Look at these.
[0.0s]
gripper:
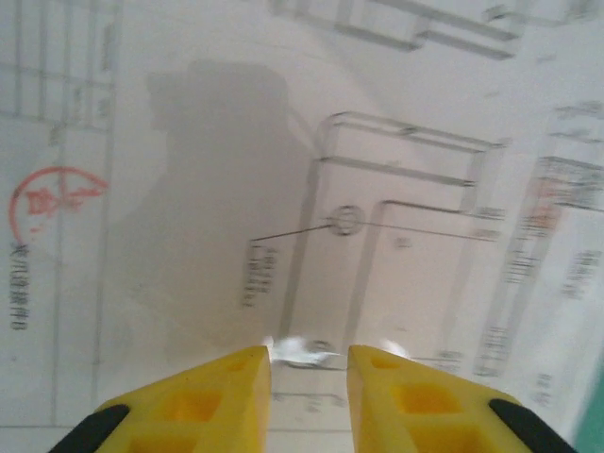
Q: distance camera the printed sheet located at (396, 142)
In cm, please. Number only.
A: 9.7
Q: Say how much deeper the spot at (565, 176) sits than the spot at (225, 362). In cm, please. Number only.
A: 2.9
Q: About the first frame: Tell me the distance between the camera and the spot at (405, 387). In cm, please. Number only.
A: 7.0
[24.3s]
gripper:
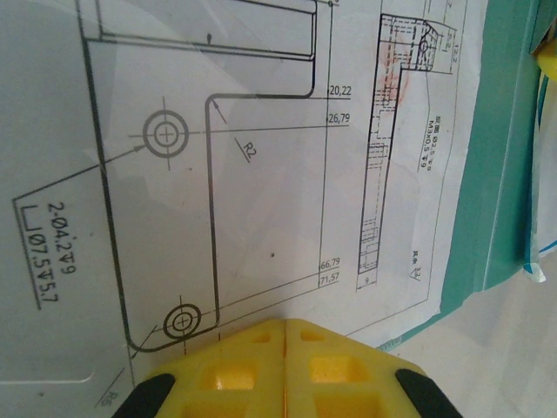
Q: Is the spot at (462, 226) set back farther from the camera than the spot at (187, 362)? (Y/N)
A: Y
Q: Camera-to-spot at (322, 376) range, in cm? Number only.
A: 7.2
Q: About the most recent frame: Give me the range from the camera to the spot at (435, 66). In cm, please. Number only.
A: 10.7
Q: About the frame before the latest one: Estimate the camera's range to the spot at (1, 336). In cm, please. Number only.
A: 9.0
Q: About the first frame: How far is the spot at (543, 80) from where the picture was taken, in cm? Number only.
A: 10.0
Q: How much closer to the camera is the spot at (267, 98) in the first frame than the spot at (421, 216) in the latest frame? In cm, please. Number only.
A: 3.6
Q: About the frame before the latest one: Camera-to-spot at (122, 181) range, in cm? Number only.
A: 8.6
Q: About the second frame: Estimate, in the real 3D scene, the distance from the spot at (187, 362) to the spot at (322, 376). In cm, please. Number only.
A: 2.8
